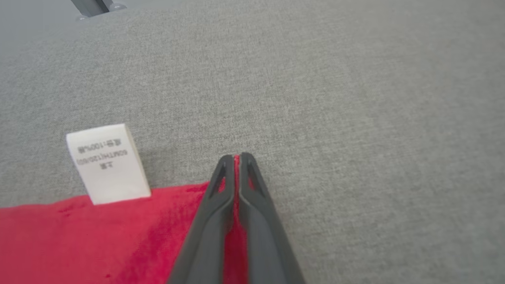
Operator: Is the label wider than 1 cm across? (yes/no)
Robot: yes
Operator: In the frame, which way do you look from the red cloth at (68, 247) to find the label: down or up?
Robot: up
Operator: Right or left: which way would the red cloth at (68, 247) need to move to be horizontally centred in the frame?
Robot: right
